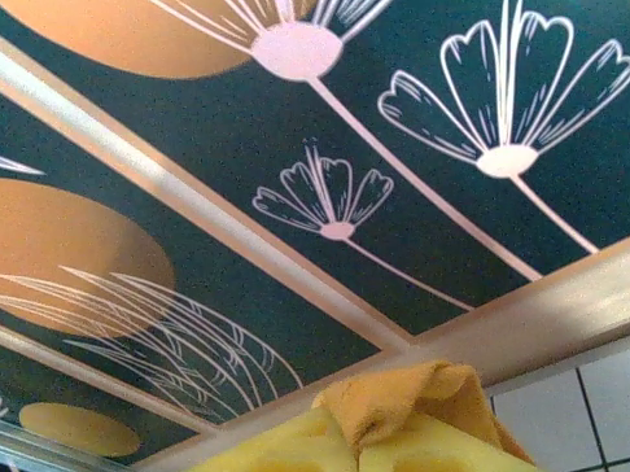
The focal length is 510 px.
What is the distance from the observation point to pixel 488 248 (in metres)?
0.43

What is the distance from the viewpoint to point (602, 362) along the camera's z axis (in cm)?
48.2

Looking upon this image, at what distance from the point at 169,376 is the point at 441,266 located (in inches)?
14.90

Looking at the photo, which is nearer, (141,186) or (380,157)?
(380,157)

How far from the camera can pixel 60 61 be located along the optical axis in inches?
13.93

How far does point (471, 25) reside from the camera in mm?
306

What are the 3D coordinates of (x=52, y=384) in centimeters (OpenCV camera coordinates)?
(-34.4, 19.5, 68.8)

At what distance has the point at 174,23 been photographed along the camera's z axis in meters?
0.33

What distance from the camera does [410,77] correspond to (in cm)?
33.5

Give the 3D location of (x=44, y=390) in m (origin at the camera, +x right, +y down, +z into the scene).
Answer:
(-0.361, 0.208, 0.702)

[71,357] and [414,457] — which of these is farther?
[71,357]

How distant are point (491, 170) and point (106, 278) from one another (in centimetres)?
37.7

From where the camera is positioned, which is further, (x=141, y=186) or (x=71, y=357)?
(x=71, y=357)

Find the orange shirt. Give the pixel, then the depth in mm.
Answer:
[406, 394], 81 mm

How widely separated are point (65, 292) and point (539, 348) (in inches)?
19.64

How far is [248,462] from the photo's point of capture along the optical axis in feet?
0.23

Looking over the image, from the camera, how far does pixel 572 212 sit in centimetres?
39.8

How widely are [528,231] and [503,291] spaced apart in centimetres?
7.8
